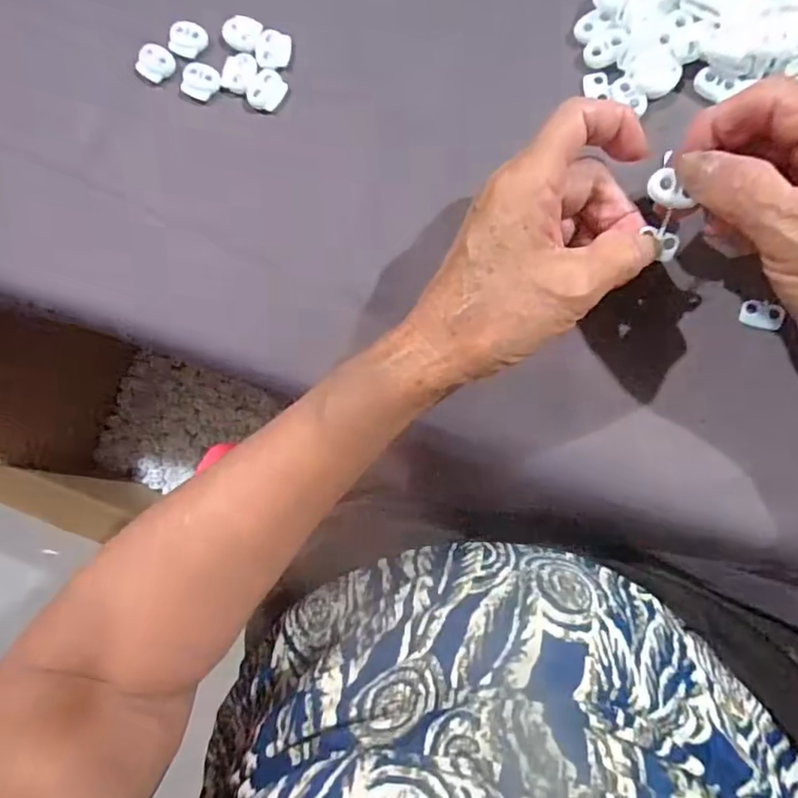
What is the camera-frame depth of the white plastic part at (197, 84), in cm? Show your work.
Edge pixels: (180, 82), (220, 82)
Actual size across the line of sight ≈ 2.2 cm
Apparent size = 220 − 180 = 40 px
Focal length ≈ 570 px
Depth = focal length × actual size / apparent size = 570 × 2.2 / 40 = 31.4 cm
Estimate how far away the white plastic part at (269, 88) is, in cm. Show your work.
Edge pixels: (278, 72), (252, 108)
Actual size across the line of sight ≈ 2.5 cm
Apparent size = √((278 − 252)² + (108 − 72)²) = 44 px
Depth = focal length × actual size / apparent size = 570 × 2.5 / 44 = 32.4 cm
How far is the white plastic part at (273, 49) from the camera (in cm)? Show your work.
Edge pixels: (273, 29), (273, 70)
Actual size across the line of sight ≈ 2.3 cm
Apparent size = 70 − 29 = 41 px
Depth = focal length × actual size / apparent size = 570 × 2.3 / 41 = 32.0 cm
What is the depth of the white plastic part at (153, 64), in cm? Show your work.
Edge pixels: (139, 50), (173, 74)
Actual size across the line of sight ≈ 2.4 cm
Apparent size = √((173 − 139)² + (74 − 50)²) = 42 px
Depth = focal length × actual size / apparent size = 570 × 2.4 / 42 = 32.6 cm
